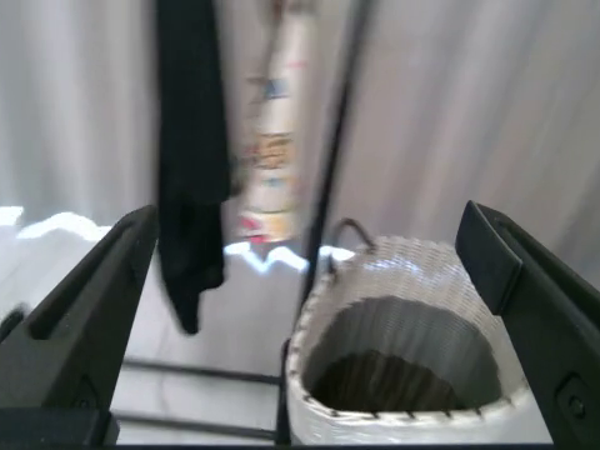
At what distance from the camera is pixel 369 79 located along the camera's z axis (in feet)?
3.824

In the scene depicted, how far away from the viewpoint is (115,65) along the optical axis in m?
1.131

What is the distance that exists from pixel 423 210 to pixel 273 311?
1.992 feet

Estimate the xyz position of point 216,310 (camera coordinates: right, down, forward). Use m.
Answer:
(-0.250, 0.257, 1.201)

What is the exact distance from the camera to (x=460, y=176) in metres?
1.338

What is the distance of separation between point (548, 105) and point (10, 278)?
1.654 m

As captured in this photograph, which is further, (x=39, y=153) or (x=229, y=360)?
(x=39, y=153)

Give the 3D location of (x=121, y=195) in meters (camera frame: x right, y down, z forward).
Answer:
(-0.628, -0.103, 1.392)

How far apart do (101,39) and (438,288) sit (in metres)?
1.093

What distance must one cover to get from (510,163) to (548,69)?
0.283 meters

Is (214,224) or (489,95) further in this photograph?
(489,95)

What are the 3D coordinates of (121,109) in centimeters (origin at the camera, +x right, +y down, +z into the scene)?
(-54.6, -35.4, 120.8)

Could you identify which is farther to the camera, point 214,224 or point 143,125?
point 143,125

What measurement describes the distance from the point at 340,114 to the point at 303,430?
1.443 feet

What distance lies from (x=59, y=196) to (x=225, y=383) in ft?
3.100

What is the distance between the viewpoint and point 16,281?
1.147 m

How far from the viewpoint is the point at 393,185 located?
1.359 m

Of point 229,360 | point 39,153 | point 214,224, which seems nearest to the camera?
point 214,224

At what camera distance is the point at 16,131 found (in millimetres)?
1276

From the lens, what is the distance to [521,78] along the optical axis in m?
1.169

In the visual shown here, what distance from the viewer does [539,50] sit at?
3.650 ft

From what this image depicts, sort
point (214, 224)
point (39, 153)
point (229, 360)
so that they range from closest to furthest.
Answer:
1. point (214, 224)
2. point (229, 360)
3. point (39, 153)

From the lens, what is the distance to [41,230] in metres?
1.365
